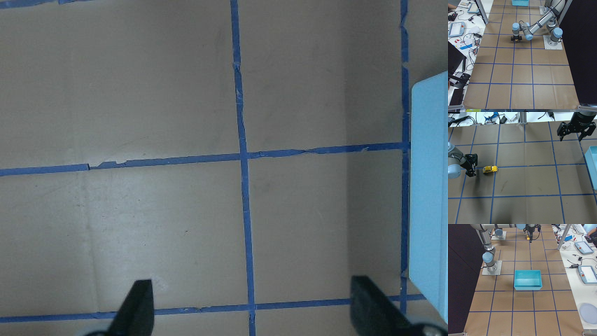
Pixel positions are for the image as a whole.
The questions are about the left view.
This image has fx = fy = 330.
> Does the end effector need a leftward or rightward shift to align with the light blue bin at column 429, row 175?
Right.
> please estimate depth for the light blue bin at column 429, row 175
17.0 in.
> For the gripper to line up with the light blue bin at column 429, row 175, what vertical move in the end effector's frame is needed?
0.7 in up.
